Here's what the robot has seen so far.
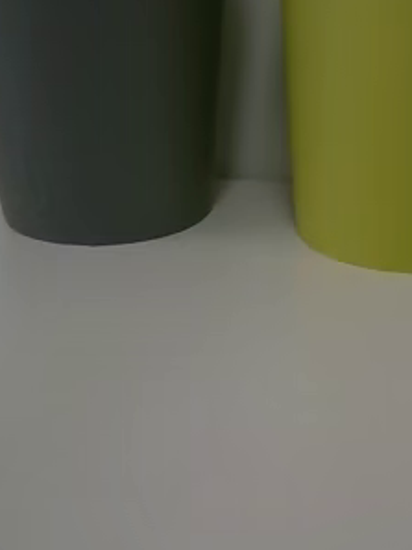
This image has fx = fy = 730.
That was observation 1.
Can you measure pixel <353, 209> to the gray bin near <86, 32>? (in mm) 190 millimetres
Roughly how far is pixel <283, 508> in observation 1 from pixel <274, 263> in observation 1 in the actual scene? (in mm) 237 millimetres
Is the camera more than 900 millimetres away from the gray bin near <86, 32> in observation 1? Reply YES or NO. NO
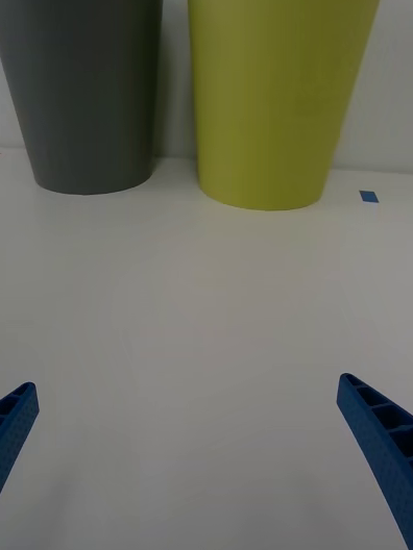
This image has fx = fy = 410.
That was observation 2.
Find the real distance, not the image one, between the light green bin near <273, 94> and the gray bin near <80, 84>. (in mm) 199 millimetres
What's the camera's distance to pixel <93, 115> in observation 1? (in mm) 477 millimetres
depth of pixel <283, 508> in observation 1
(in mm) 271 millimetres
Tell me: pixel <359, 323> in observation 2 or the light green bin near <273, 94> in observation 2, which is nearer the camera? pixel <359, 323> in observation 2
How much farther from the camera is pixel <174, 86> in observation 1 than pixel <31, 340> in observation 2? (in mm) 212 millimetres
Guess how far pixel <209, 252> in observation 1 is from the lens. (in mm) 505 millimetres
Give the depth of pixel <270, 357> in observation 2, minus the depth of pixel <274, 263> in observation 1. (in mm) -212 millimetres
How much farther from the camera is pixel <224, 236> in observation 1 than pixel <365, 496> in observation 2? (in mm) 331 millimetres
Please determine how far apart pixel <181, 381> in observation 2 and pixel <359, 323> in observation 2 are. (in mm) 144 millimetres
